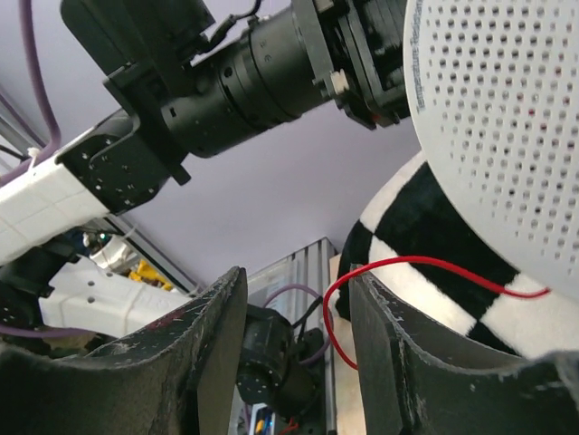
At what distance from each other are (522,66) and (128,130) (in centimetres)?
23.3

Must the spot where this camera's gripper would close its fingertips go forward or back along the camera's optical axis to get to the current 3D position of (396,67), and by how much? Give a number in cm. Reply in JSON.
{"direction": "forward", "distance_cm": 4.2}

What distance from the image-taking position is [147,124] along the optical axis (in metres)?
0.255

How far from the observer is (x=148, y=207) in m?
0.717

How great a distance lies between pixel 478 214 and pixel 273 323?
33.9 centimetres

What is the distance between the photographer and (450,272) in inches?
11.05

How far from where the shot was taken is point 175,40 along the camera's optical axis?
0.228 m

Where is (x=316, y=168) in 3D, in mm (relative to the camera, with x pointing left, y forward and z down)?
(-45, 654, -82)

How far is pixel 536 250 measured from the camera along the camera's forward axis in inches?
5.05

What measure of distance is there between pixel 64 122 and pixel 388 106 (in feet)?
1.963

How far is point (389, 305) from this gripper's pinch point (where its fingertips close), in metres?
0.052

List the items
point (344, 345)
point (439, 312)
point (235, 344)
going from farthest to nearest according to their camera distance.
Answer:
point (344, 345)
point (439, 312)
point (235, 344)

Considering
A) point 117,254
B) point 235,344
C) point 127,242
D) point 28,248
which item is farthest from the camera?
point 117,254

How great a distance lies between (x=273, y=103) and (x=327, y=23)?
0.053 m

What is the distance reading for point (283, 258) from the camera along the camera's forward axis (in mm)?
773

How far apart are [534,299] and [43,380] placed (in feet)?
0.859

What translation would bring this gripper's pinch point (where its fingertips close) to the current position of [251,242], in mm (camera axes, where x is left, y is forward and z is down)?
(76, 603, 26)

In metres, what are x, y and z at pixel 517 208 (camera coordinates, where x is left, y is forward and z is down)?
(-0.078, 0.129, -0.003)

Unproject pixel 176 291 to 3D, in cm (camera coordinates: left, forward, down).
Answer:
(24.7, 87.1, 16.2)

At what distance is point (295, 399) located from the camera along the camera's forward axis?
45.7 centimetres

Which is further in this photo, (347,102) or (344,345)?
(344,345)

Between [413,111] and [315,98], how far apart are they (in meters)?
0.094

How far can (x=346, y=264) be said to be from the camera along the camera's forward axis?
0.493 metres

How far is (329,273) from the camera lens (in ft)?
2.160

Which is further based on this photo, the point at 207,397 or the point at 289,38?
the point at 289,38

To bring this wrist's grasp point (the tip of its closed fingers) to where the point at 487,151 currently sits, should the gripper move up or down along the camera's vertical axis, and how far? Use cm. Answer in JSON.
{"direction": "up", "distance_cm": 4.4}

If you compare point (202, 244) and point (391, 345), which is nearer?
point (391, 345)
